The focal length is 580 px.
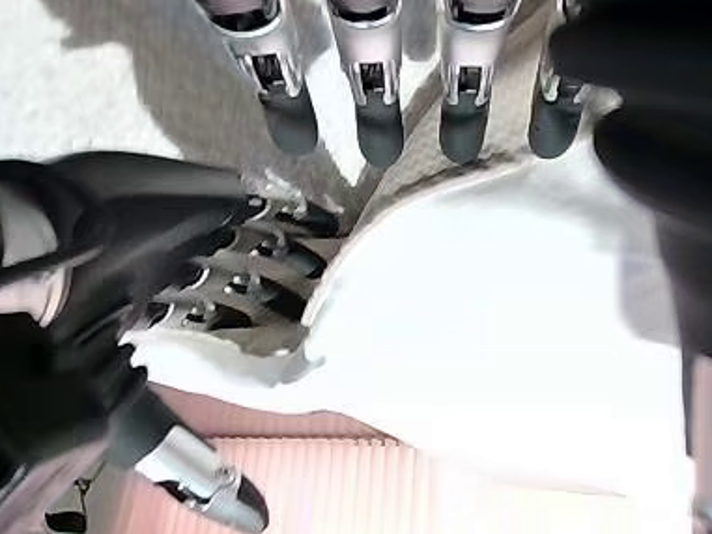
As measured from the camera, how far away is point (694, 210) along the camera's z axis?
0.066 meters

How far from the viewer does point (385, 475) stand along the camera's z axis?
3.584 feet

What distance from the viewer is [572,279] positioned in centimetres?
20.8

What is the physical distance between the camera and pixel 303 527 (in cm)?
111.2

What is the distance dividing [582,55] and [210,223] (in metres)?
0.141

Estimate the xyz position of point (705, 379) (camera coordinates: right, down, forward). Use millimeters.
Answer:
(50, 16, 81)

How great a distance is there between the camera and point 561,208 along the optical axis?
182 millimetres

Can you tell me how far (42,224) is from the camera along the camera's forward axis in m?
0.121

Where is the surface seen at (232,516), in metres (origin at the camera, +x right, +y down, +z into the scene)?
(-0.035, 0.072, 0.166)

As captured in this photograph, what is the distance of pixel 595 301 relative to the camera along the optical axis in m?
0.215

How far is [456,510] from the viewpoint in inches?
39.45

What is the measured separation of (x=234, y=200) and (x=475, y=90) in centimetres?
8.6

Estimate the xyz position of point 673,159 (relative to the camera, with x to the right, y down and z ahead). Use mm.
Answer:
(36, -12, 66)

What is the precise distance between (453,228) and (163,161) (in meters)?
0.090

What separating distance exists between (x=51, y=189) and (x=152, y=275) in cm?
5.0

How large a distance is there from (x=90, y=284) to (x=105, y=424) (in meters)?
0.053

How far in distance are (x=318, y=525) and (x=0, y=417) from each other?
1124 millimetres

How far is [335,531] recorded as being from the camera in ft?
3.545
